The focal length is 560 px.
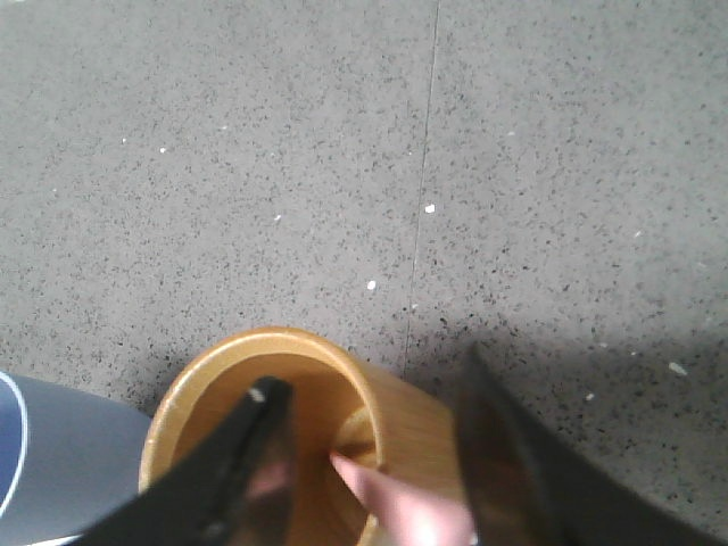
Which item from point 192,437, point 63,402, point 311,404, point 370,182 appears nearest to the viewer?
point 192,437

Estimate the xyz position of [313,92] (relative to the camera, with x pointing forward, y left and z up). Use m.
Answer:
(0.390, 0.033, 0.116)

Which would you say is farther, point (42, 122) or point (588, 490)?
point (42, 122)

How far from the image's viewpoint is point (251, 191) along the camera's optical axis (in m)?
0.379

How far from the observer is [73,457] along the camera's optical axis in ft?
0.825

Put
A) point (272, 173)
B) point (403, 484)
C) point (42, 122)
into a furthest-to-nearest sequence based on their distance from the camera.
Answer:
1. point (42, 122)
2. point (272, 173)
3. point (403, 484)

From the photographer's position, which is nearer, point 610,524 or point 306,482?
point 610,524

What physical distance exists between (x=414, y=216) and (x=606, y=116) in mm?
115

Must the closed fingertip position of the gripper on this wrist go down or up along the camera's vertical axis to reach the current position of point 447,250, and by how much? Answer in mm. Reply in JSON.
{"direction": "up", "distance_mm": 37}

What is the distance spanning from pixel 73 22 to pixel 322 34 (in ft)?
0.952

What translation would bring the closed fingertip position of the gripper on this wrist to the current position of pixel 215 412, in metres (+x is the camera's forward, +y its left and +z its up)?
(0.080, 0.054, -0.021)

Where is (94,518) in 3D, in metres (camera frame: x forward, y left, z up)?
(0.273, 0.128, -0.125)

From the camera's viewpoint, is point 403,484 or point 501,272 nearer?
point 403,484

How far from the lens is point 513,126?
1.051ft

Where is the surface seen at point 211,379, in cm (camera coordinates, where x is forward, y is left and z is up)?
(18.8, 5.0, -4.0)

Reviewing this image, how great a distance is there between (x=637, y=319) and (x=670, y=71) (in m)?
0.136

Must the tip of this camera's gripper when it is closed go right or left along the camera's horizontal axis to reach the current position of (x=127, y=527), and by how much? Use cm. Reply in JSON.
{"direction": "left", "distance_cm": 3.0}

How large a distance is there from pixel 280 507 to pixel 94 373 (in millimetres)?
318

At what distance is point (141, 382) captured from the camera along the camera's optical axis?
0.357 metres

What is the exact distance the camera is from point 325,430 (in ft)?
0.821

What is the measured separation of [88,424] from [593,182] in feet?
0.906

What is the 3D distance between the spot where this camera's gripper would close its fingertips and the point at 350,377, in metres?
0.048

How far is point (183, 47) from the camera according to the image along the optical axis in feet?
1.520

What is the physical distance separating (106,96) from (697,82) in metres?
0.435

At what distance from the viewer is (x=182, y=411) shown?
18.6 centimetres

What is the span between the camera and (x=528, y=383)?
268 millimetres

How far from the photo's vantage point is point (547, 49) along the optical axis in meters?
0.330
